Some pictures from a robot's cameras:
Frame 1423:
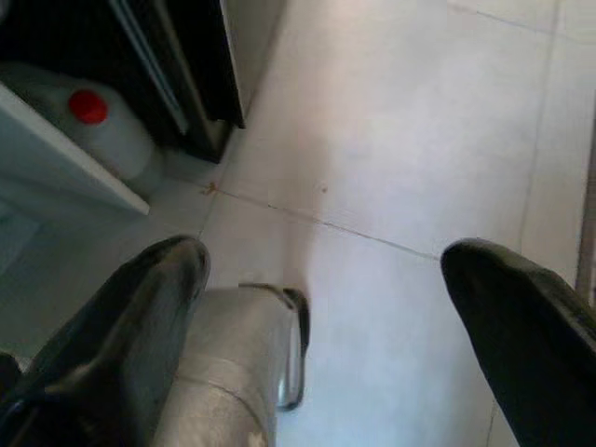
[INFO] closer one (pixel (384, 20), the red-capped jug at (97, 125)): the red-capped jug at (97, 125)
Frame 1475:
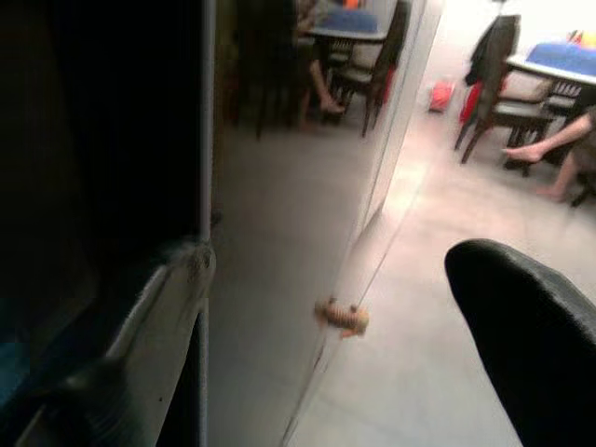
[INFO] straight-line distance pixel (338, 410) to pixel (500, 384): 894 millimeters
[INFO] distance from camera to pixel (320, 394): 898 millimeters
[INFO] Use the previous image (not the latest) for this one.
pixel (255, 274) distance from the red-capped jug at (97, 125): 339 millimeters
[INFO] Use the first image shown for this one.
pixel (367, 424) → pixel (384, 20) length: 817 millimeters
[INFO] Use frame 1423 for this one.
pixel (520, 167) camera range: 760 millimeters
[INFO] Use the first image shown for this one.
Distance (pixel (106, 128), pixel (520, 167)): 754 millimeters
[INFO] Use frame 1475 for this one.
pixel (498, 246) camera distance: 93 millimeters
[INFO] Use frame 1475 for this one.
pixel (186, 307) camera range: 84 millimeters
